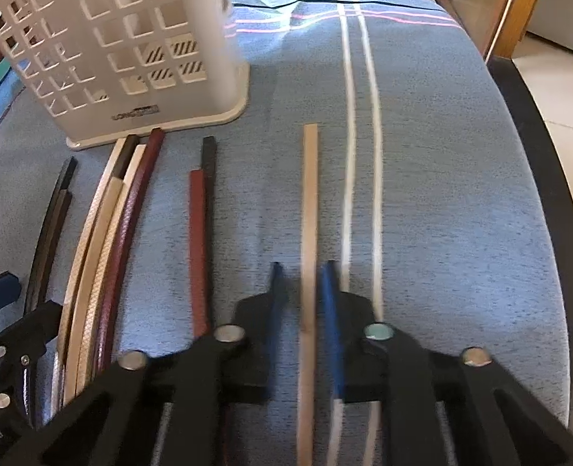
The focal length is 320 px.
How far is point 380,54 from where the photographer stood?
7.14 inches

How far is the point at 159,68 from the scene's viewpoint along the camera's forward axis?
13.5 cm

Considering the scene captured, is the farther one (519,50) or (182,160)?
(519,50)

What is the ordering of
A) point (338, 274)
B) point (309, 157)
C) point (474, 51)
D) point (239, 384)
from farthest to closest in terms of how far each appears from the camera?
1. point (474, 51)
2. point (309, 157)
3. point (338, 274)
4. point (239, 384)

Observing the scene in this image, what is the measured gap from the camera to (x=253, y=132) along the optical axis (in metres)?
0.164

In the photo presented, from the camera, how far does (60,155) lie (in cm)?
17.7

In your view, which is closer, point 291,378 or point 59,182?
point 291,378

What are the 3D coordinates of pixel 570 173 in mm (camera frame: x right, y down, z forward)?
(854, -148, 665)

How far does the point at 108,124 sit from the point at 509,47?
1317 millimetres

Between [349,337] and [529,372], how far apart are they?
0.082 meters

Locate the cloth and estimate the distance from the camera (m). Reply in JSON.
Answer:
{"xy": [439, 166], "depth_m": 0.142}

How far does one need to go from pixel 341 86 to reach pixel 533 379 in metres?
0.181

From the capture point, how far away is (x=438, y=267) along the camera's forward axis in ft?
0.398

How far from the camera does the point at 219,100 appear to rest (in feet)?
0.523

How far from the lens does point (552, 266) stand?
10.4 centimetres

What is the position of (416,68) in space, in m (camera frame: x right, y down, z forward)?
(0.084, -0.105, 0.174)

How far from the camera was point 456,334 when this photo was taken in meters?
0.107

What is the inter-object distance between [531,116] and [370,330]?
3.497ft

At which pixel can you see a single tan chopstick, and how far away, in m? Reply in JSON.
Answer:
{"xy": [309, 239], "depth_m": 0.136}
